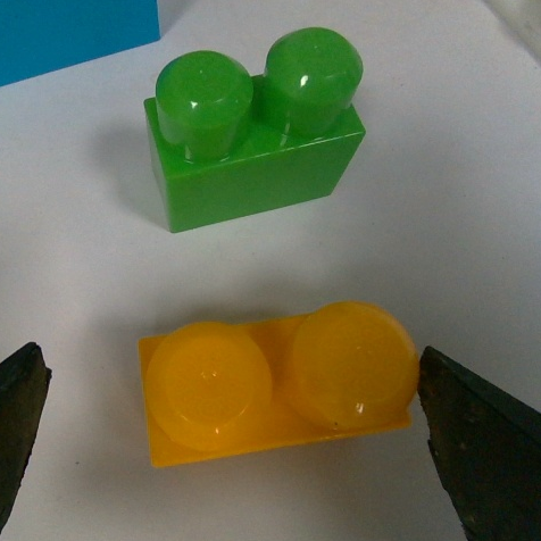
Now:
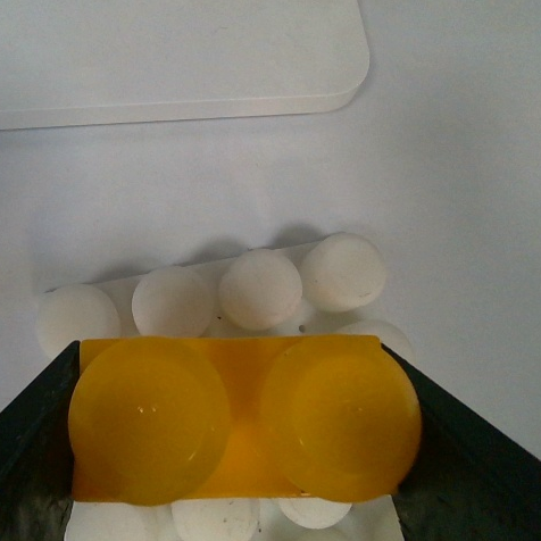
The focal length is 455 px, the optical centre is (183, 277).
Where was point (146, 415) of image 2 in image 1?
moved
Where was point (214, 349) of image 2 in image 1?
moved
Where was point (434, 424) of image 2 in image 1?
on the gripper
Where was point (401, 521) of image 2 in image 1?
on the gripper
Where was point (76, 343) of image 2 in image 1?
on the gripper
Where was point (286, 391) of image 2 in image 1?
moved
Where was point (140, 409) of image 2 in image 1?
moved
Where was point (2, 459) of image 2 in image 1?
on the gripper
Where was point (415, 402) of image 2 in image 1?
on the gripper
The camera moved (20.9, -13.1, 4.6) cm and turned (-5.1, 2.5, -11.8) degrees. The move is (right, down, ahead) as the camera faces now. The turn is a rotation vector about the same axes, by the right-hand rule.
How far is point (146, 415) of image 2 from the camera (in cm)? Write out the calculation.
In image 1: it moved, so can't triangulate
Depth ≈ 7.1 cm
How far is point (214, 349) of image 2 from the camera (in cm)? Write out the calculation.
In image 1: it moved, so can't triangulate
Depth ≈ 8.9 cm
